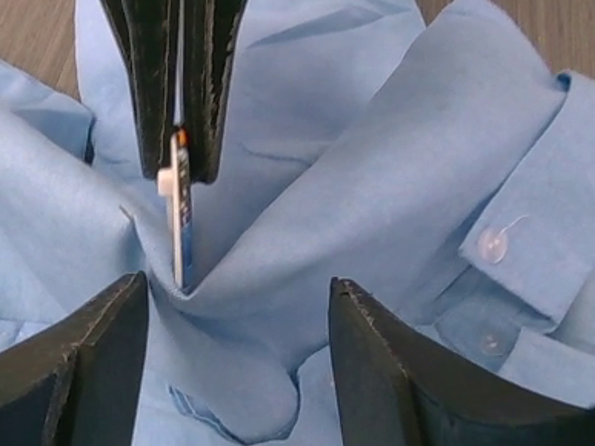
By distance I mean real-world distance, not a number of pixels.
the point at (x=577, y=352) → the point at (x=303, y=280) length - 4 inches
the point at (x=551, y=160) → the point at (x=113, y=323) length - 6 inches
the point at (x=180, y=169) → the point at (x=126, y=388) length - 2 inches
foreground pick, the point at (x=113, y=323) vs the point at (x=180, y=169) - the point at (x=113, y=323)
